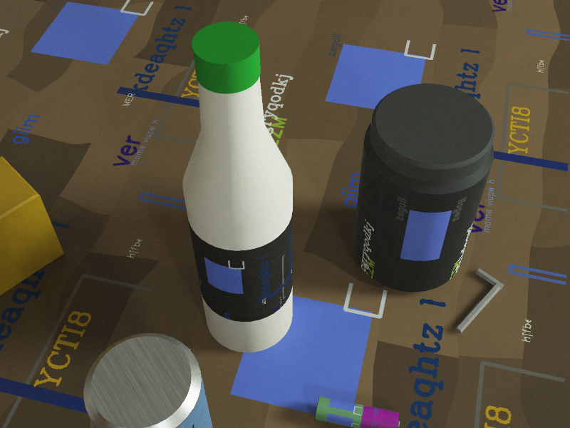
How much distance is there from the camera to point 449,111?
1.438 ft

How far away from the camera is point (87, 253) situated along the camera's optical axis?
53.5 centimetres

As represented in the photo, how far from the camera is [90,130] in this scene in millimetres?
617

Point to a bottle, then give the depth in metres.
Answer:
(239, 197), 0.367 metres

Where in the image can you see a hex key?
(482, 302)

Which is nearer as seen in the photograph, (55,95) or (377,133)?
(377,133)

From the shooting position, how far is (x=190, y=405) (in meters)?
0.320

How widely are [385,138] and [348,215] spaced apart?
0.139 metres

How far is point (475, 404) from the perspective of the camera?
459mm

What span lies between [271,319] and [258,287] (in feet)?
0.143

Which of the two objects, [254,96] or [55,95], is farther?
[55,95]

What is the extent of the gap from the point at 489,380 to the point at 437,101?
0.599 ft

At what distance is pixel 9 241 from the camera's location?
1.598 ft

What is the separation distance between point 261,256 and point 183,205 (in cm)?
17.7

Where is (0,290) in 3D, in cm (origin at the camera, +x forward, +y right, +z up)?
(50.8, -20.0, -5.4)

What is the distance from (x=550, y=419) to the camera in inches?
17.80

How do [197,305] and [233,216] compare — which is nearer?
[233,216]

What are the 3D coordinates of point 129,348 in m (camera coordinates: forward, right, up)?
(0.335, -0.072, -0.062)

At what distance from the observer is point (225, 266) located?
407mm
